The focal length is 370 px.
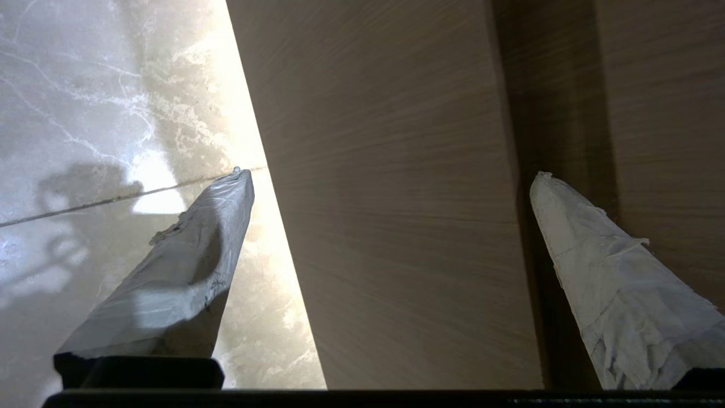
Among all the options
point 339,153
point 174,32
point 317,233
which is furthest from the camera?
point 174,32

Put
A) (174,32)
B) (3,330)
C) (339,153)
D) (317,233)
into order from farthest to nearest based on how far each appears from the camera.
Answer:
(174,32) > (3,330) > (317,233) > (339,153)

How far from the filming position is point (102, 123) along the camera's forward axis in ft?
1.508

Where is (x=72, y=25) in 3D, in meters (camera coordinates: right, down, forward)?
(-0.362, -0.221, 0.443)

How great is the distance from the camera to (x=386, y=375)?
0.815 feet

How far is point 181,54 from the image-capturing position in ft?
1.667

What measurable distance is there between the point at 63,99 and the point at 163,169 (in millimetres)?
135

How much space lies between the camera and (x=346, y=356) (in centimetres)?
29.9

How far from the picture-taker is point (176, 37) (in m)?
0.503

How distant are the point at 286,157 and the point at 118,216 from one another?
1.061ft

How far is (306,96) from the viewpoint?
0.766 ft

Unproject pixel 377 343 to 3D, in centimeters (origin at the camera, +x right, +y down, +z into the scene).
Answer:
(0.8, 9.4, 24.6)

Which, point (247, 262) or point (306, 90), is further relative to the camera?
point (247, 262)

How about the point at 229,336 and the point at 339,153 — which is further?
the point at 229,336

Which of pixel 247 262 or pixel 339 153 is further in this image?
pixel 247 262

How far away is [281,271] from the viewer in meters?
0.581

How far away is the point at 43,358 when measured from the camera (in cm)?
42.9

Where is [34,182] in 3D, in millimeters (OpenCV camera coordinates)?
(-392, -26, 425)

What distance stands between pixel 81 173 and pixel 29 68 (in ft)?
0.429

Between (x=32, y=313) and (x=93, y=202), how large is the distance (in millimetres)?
143

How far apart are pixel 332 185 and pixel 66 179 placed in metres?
0.403

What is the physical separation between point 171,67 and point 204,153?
126 millimetres

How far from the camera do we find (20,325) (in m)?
0.418
